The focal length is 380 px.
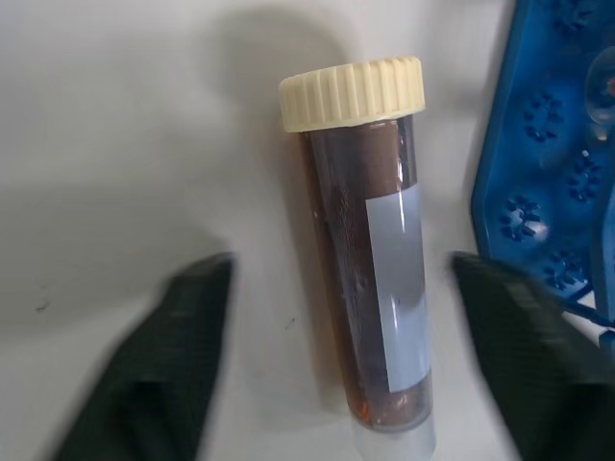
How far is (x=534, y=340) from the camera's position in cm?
6.5

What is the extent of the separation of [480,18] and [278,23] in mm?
67

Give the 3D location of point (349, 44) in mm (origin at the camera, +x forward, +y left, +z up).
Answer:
(102, -11, 51)

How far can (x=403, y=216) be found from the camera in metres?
0.093

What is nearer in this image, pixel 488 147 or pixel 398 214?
pixel 398 214

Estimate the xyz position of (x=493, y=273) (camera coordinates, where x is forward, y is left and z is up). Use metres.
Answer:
(0.086, -0.042, -0.009)

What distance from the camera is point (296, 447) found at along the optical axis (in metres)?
0.132

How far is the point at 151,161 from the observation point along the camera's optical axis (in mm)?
93

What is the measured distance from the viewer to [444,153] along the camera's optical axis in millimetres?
126

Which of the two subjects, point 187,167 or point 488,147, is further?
point 488,147

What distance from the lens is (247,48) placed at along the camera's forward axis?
0.093 m

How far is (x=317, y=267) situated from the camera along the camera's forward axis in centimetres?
11.8

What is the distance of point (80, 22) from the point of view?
0.081 meters

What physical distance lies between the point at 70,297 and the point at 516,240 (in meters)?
0.139

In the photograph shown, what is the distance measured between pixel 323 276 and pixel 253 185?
35 mm

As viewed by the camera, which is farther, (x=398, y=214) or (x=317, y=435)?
(x=317, y=435)

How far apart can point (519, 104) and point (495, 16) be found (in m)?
0.029

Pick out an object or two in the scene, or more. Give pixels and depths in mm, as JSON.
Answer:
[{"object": "loose brown tube", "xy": [365, 259], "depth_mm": 95}]
